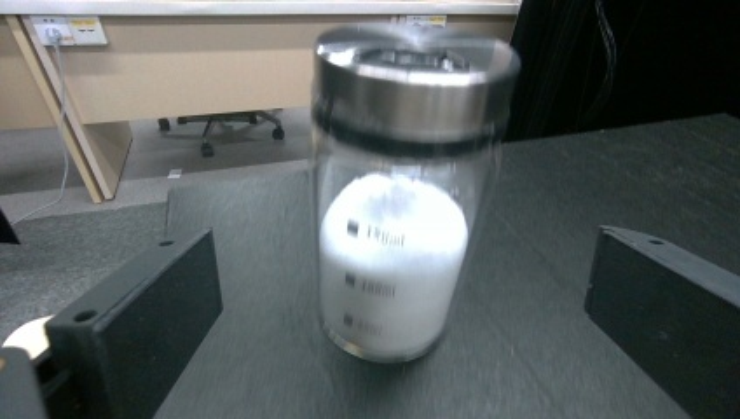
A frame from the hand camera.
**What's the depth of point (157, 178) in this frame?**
Point (157, 178) appears at a camera distance of 1629 millimeters.

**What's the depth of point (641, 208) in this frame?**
Point (641, 208) appears at a camera distance of 265 millimeters.

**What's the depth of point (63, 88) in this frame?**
Point (63, 88) appears at a camera distance of 1243 millimeters.

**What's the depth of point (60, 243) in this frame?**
Point (60, 243) appears at a camera distance of 1271 millimeters.

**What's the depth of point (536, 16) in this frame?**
Point (536, 16) appears at a camera distance of 1329 millimeters.

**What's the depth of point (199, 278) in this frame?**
Point (199, 278) appears at a camera distance of 86 millimeters.

